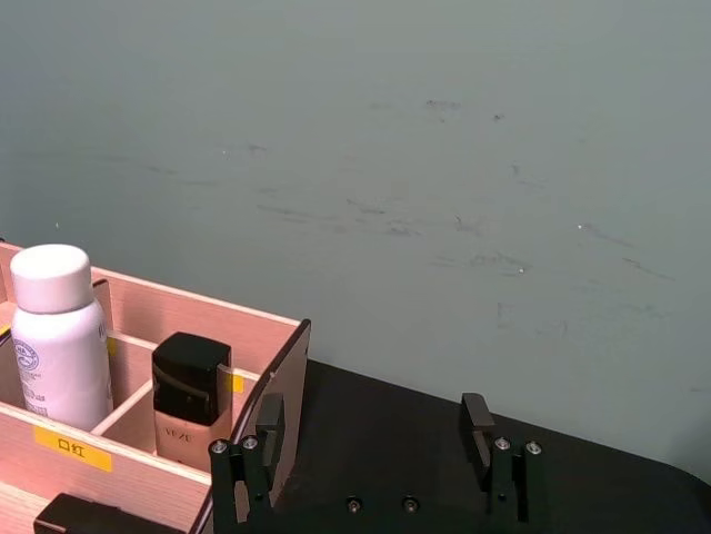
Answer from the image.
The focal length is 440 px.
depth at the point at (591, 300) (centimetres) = 39.5
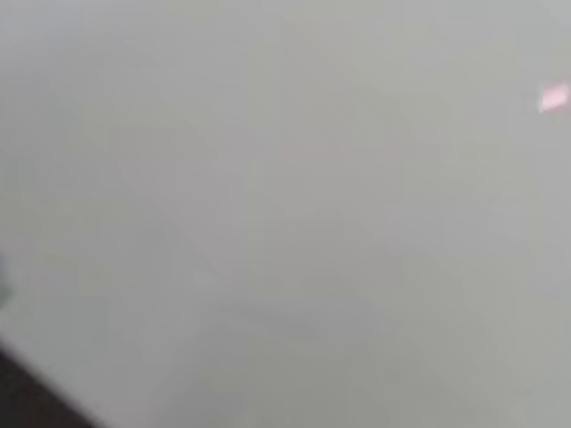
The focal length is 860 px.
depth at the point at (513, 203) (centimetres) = 47.7
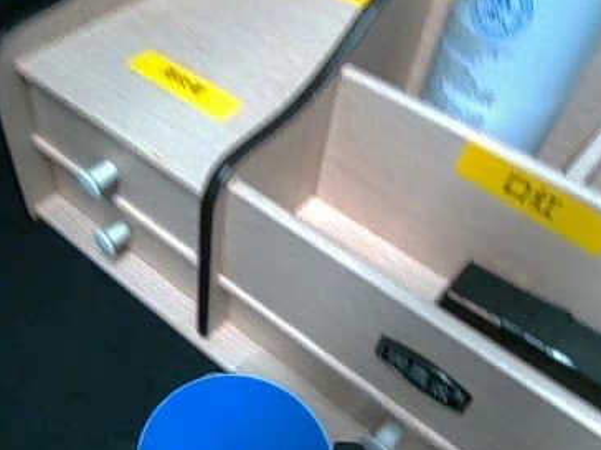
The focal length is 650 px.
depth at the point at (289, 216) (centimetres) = 19.7
